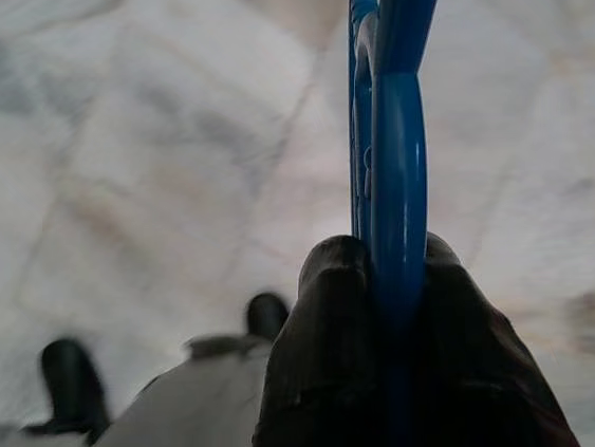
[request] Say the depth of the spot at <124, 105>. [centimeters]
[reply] 63.3 centimeters or so.
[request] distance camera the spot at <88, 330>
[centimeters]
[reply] Looks like 62.3 centimeters.
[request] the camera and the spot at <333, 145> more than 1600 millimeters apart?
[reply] nope
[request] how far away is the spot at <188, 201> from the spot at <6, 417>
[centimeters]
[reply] Somewhere around 39.5 centimeters.
